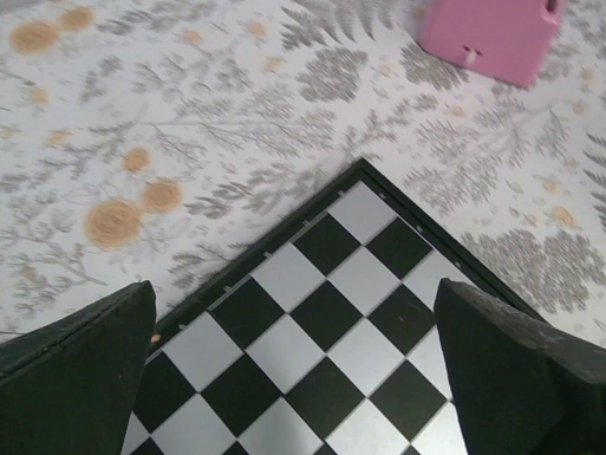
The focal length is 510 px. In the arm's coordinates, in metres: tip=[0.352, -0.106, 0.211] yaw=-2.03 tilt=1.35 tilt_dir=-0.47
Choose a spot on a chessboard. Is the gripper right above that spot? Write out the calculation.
Chessboard: at (295, 415)
Where the gripper would land: (284, 393)
Offset right in the image ≈ 0.006 m
Offset up in the image ≈ -0.013 m
Image right, in the arm's axes = (cos(yaw), sin(yaw)) = (cos(-2.03), sin(-2.03)) = (-0.443, -0.896)
Image up, in the arm's axes = (-sin(yaw), cos(yaw)) = (0.896, -0.443)
Move = offset right × image right + offset up × image up = 0.006 × (-0.443, -0.896) + (-0.013) × (0.896, -0.443) = (-0.014, 0.000) m
Goal = tip + move = (0.352, -0.106) + (-0.014, 0.000) = (0.338, -0.106) m
Distance to move = √((-0.014)² + 0.000²) = 0.014 m
Lined up (within 0.02 m)? 0.014 < 0.02, so yes
